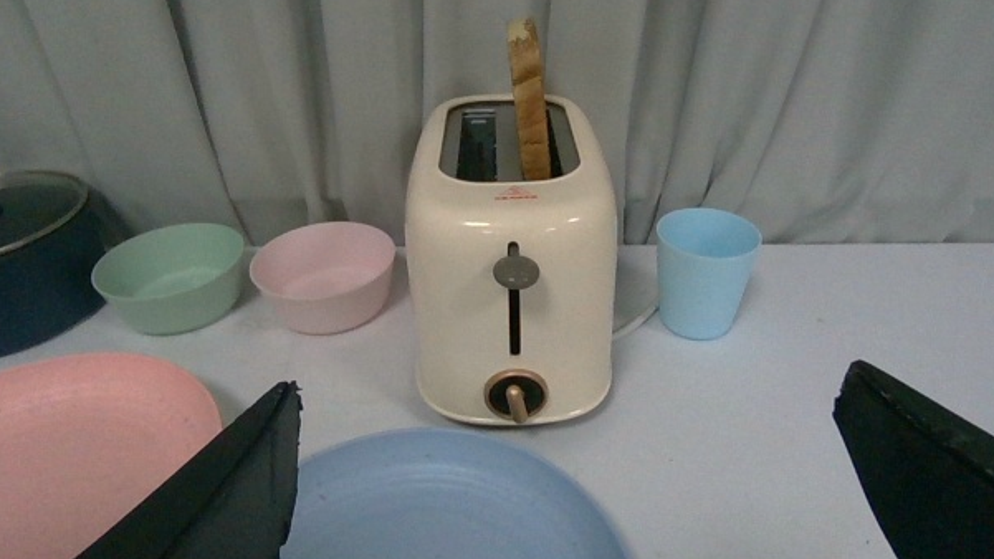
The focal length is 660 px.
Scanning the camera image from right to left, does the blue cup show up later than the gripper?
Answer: no
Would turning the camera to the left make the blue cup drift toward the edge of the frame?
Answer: yes
